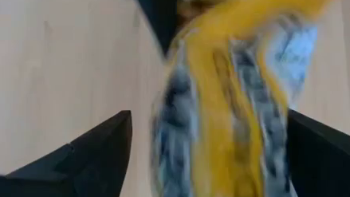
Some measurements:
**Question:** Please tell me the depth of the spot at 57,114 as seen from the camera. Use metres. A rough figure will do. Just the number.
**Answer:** 0.24

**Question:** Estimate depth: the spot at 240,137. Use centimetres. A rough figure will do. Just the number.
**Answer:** 8

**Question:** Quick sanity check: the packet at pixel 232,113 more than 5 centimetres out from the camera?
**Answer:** Yes

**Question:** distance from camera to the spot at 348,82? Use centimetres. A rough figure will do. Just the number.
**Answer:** 29

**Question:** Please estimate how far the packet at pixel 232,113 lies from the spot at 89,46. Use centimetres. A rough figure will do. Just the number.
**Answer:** 21

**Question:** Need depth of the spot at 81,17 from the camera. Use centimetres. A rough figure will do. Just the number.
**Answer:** 26

